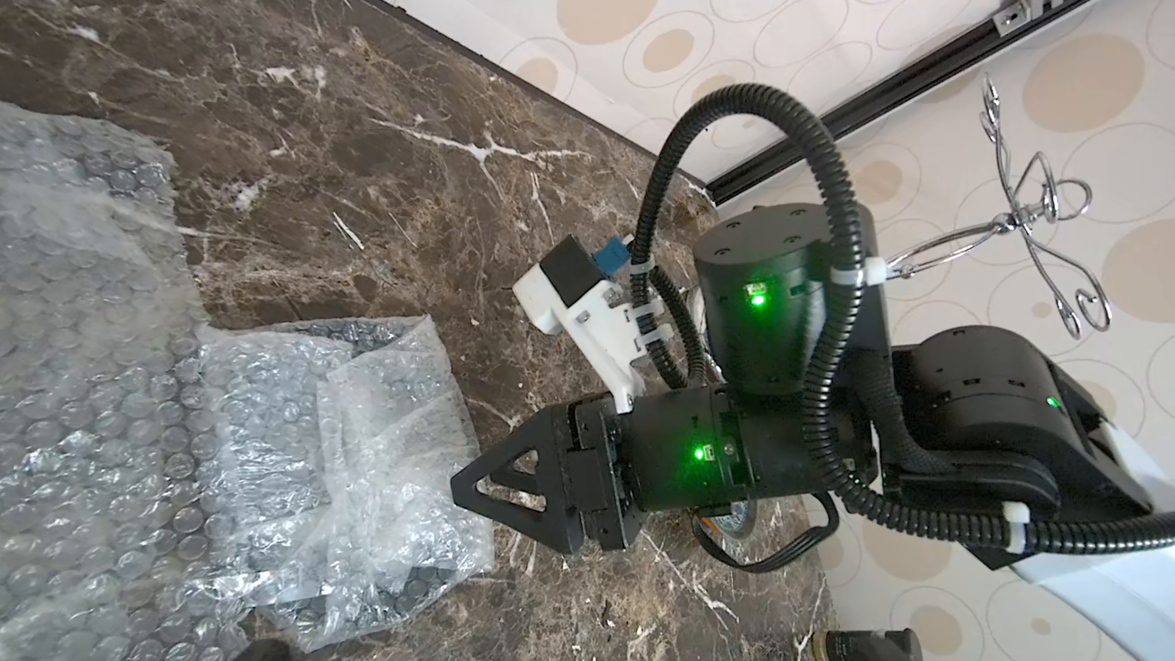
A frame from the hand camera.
the bubble wrap @ (348, 534) grasp width - 11 centimeters
the bubble wrap @ (348, 534) z distance from camera - 27 centimeters
